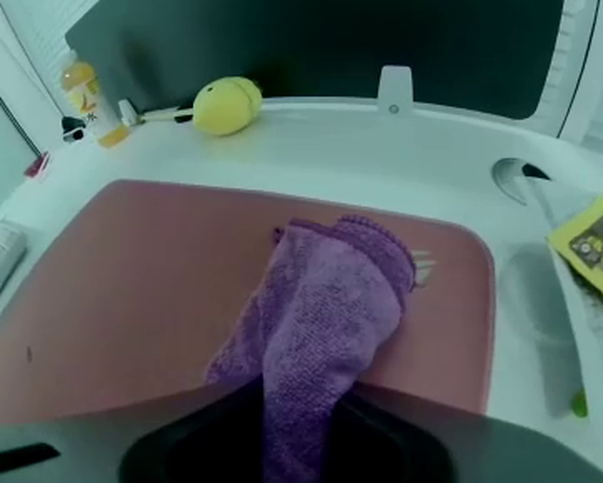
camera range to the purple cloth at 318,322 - 9.0 cm
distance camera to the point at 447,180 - 19.4 cm
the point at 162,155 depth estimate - 32.1 cm
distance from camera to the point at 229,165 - 26.2 cm
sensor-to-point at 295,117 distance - 31.3 cm
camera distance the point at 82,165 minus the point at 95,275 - 21.0 cm
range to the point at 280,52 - 27.7 cm
